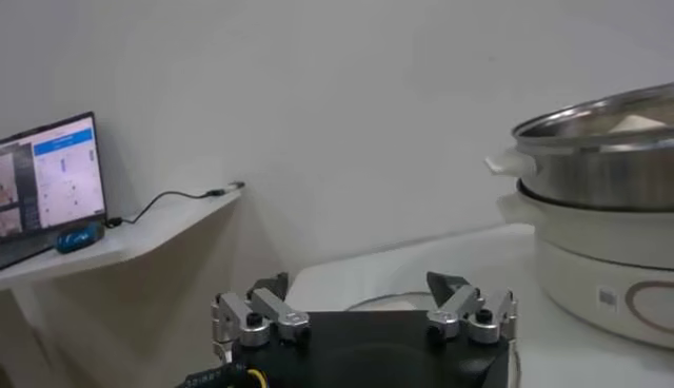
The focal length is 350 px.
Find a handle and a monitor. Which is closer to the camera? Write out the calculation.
Handle: at (511, 163), depth ~ 40.0 cm
Monitor: at (53, 197), depth ~ 76.5 cm
Compare the depths: 40.0 < 76.5
Closer to the camera: handle
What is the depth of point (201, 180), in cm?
77.3
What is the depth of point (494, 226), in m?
0.703
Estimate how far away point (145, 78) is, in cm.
73.4
